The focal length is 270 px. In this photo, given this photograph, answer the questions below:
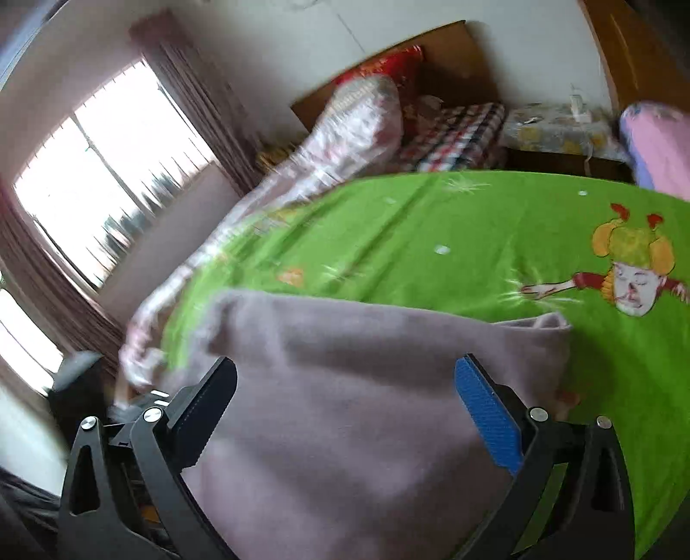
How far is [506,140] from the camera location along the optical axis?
76.6cm

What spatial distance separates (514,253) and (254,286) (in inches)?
13.76

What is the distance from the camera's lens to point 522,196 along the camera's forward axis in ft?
0.76

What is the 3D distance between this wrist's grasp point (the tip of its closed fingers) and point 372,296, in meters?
0.13

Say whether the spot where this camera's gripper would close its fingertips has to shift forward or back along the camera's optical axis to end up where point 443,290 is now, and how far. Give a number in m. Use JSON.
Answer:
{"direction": "forward", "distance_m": 0.082}

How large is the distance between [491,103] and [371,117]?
63.5cm

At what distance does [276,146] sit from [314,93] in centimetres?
57.1

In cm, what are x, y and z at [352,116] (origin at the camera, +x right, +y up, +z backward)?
(3.2, 80.0, -106.7)

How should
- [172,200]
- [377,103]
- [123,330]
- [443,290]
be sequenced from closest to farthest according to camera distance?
[443,290] < [377,103] < [123,330] < [172,200]

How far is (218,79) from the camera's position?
5.360 feet

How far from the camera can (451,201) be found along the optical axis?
287mm

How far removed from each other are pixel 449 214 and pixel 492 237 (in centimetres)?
6.8

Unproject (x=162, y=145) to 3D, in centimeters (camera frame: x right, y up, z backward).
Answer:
(-155.5, 120.8, -163.4)

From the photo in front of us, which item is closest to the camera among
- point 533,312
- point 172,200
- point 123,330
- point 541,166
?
point 533,312

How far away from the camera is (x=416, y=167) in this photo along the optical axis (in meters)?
0.83

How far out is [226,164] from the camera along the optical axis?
73.52 inches

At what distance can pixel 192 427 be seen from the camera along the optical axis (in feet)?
0.21

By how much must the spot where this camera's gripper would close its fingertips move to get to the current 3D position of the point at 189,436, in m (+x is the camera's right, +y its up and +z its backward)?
(-0.049, -0.009, 0.067)

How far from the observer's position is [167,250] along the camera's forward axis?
5.948 ft

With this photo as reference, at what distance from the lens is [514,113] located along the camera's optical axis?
0.82 m

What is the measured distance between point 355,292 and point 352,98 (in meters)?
1.21

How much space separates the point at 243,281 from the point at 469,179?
0.38 meters

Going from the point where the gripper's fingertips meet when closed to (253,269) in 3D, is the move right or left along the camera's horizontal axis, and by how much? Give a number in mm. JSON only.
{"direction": "left", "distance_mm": 159}

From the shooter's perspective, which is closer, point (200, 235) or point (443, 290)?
point (443, 290)

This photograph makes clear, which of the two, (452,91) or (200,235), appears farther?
(200,235)

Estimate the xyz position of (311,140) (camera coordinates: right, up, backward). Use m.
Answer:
(-0.197, 0.844, -1.365)

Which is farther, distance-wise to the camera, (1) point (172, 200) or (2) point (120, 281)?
(1) point (172, 200)
